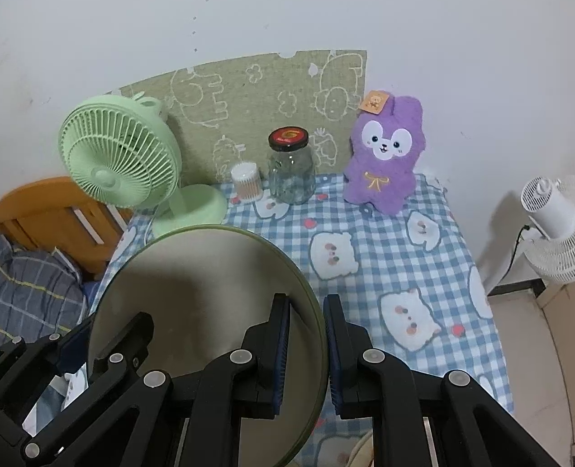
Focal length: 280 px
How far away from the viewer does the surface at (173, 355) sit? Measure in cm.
14.7 centimeters.
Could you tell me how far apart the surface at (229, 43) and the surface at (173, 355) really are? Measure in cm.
47.6 centimeters.
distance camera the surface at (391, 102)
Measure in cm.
43.3 centimeters.
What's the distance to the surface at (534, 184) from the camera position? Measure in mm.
439 millimeters.
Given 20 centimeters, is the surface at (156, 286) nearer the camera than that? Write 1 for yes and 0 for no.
1
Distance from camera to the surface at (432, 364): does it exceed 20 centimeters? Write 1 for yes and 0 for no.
1
